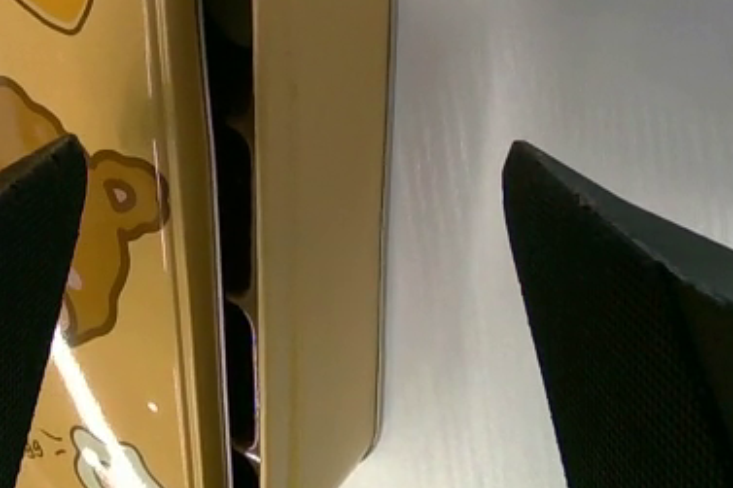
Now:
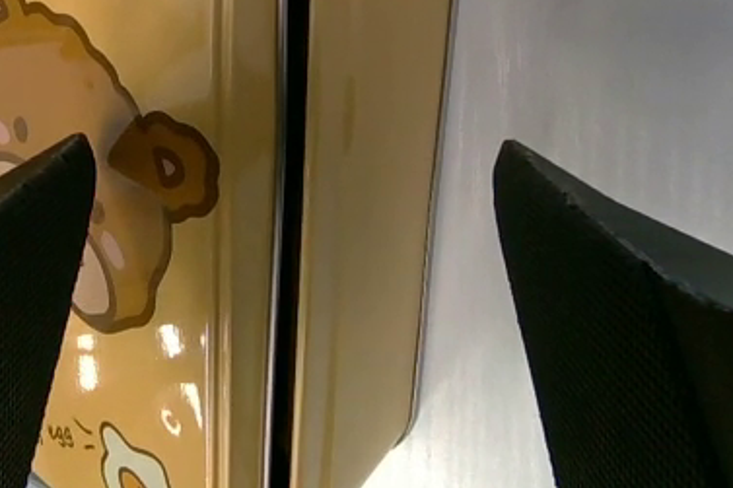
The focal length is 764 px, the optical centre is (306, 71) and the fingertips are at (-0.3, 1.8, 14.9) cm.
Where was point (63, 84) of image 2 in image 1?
[3, 137]
